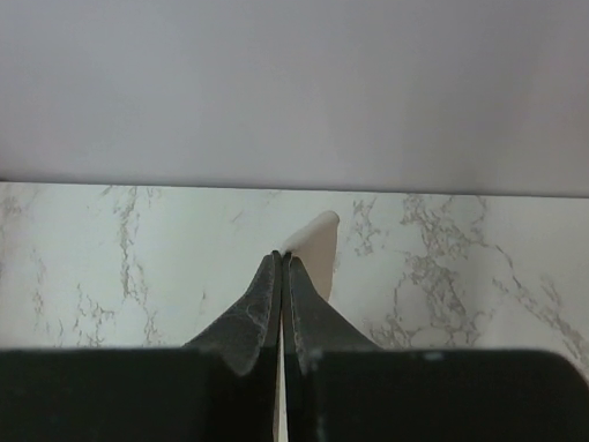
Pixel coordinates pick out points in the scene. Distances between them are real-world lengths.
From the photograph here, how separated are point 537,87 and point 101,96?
248 millimetres

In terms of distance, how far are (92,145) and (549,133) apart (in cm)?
32.4

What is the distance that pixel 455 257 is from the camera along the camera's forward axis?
0.30m

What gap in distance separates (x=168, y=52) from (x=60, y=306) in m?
0.27

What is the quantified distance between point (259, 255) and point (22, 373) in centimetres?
31.4

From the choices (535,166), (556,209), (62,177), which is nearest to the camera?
(535,166)

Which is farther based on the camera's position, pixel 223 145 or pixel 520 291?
pixel 223 145

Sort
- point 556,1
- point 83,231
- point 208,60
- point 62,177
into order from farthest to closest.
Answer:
point 62,177, point 83,231, point 208,60, point 556,1

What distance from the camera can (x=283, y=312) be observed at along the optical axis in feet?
0.33

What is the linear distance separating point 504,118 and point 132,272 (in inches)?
11.99

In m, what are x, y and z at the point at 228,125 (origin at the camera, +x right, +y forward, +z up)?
(-0.043, 0.287, 0.062)

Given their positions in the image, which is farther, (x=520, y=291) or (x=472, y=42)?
(x=520, y=291)

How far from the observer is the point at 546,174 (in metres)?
0.27

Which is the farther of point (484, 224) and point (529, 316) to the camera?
point (484, 224)

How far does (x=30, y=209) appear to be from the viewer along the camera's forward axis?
1.495ft

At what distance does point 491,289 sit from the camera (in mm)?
282

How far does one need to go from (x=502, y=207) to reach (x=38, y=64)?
303 mm

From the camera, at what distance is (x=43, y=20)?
220 millimetres

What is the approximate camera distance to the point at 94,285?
391mm

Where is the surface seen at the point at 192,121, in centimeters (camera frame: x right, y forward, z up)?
(-6.7, 29.2, 6.5)

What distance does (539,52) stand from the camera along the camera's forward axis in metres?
0.18

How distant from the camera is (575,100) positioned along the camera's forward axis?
20.2 cm

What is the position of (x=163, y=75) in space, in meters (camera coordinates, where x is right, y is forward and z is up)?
(-0.073, 0.247, 0.081)
